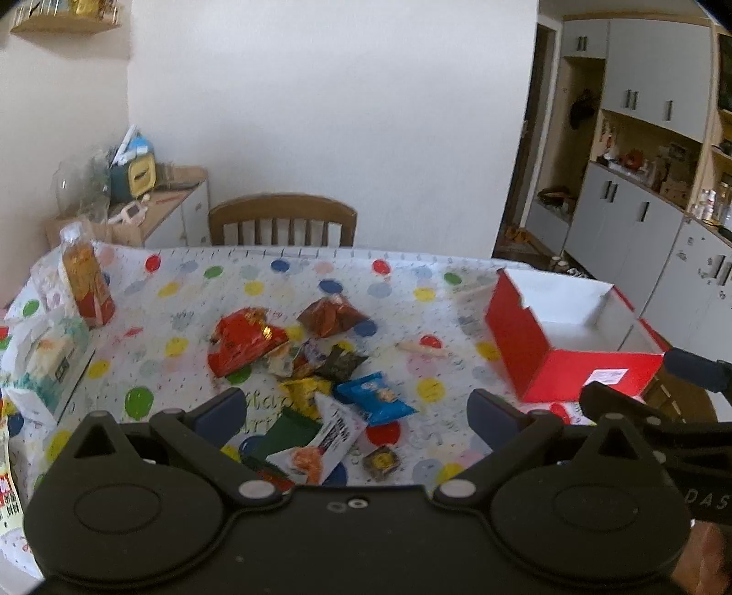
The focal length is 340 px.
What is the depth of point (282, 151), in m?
1.182
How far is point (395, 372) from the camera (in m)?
0.475
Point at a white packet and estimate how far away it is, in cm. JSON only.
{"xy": [327, 441], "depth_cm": 32.9}
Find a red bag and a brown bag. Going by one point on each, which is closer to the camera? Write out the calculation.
Red bag: pixel (244, 343), depth ~ 43.5 cm
Brown bag: pixel (331, 315), depth ~ 50.1 cm
Compare the depths: 43.5 < 50.1
Answer: red bag
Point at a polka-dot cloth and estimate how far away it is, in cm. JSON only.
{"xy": [403, 279], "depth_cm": 68.5}
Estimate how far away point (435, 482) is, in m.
0.340
